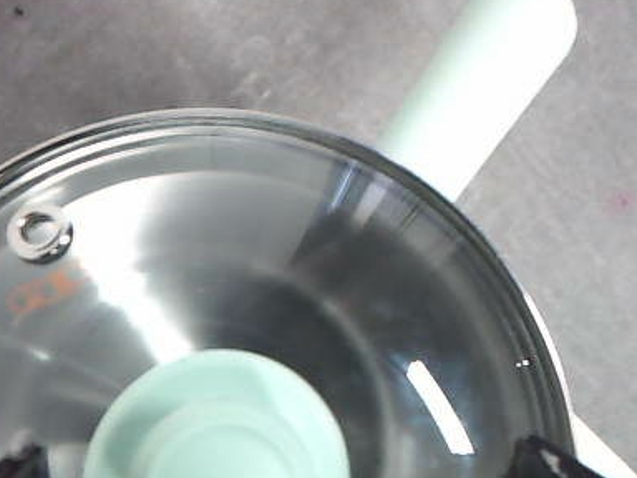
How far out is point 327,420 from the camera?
140mm

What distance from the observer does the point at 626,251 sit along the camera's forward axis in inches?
13.39

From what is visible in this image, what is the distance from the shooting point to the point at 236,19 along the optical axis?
1.089ft

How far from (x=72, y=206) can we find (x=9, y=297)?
24mm

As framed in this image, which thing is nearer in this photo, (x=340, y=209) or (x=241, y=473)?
(x=241, y=473)

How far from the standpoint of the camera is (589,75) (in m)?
0.354

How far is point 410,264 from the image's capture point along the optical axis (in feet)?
0.551

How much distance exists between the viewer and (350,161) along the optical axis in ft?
0.556

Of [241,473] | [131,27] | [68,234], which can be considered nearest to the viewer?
[241,473]

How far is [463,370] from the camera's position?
16.7 cm

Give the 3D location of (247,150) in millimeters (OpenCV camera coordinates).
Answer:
(-16, -20, 167)

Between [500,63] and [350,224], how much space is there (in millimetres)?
74

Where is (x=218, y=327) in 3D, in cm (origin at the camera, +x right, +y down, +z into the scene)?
(-2.2, 1.9, 16.2)

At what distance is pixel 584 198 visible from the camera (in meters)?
0.342

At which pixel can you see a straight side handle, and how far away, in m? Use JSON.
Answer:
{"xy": [478, 83], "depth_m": 0.207}

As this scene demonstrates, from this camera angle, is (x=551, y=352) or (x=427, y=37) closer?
(x=551, y=352)

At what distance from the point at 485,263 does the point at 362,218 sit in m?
0.029

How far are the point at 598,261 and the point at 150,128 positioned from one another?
0.780ft
